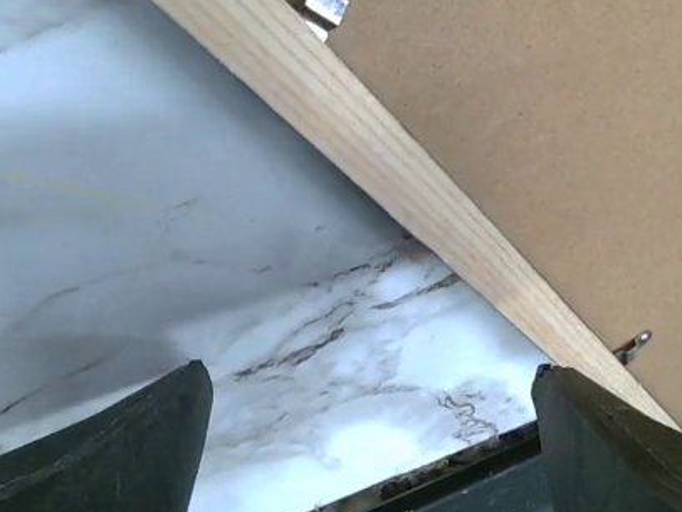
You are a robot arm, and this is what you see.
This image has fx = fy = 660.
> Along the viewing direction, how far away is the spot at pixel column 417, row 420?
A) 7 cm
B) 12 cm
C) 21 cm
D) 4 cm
C) 21 cm
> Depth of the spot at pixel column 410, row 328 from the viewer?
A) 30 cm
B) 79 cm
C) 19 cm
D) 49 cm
C) 19 cm
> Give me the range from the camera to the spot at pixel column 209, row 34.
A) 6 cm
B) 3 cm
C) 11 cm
C) 11 cm
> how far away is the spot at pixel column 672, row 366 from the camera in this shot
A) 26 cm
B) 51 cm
A) 26 cm
